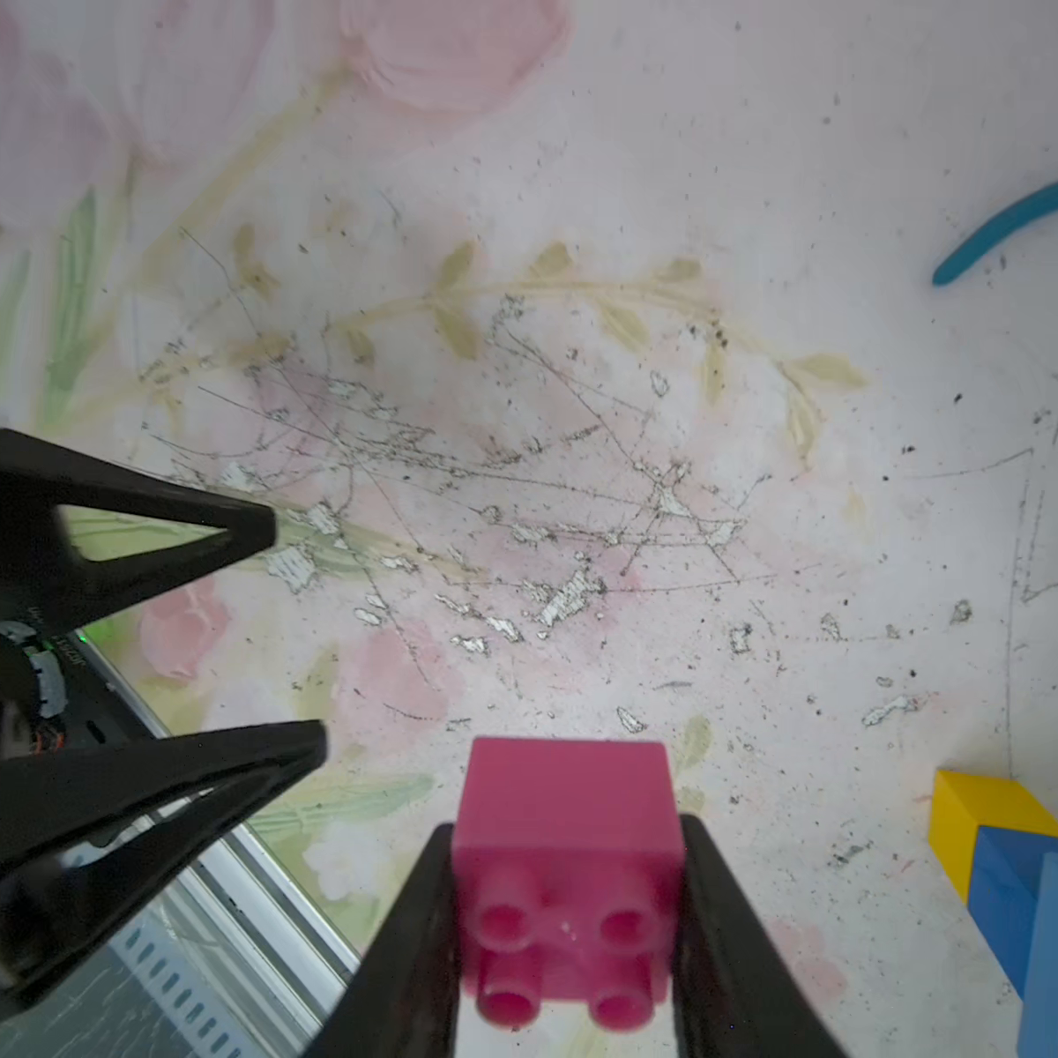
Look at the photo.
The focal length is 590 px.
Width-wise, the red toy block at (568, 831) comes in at 3 cm.
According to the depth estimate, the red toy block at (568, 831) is 8 cm from the camera.
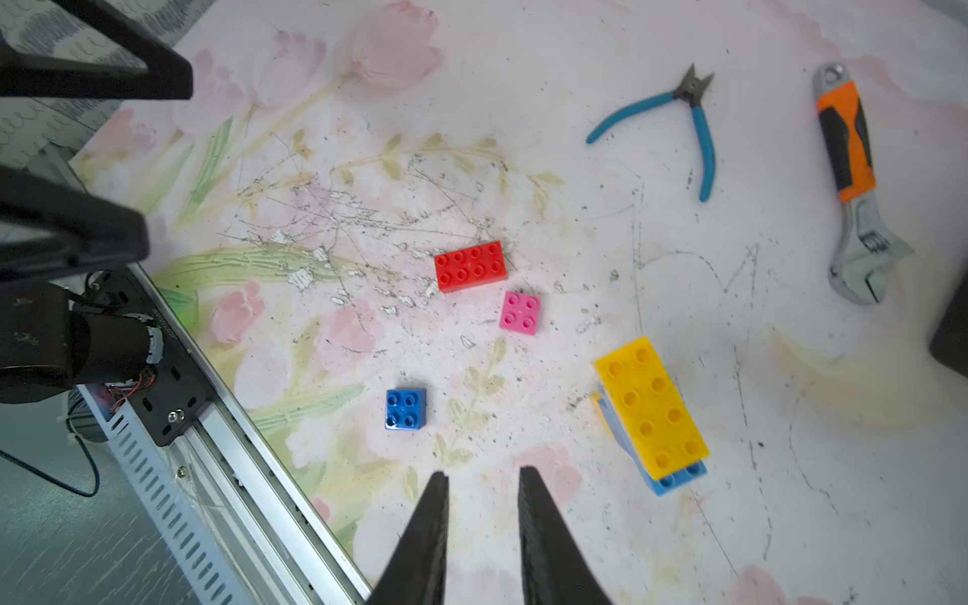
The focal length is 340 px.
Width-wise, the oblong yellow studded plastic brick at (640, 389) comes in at 3 cm.
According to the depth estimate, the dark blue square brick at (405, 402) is 30 cm from the camera.
